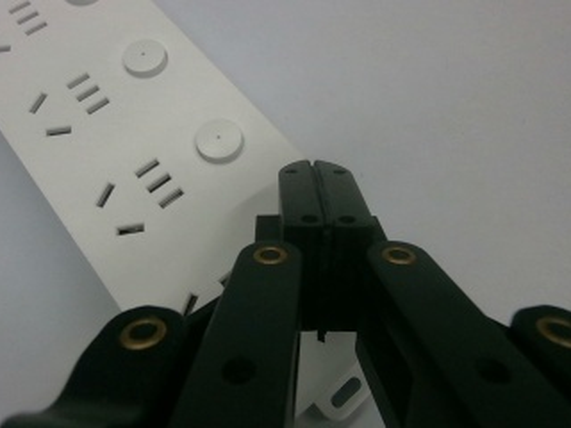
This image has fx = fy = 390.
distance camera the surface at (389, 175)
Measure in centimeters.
15.0
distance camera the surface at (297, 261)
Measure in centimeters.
7.4
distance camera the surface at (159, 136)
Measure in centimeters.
12.2
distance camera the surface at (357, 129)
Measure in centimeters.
15.8
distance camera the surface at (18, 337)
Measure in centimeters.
12.8
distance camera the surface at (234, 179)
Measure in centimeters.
11.7
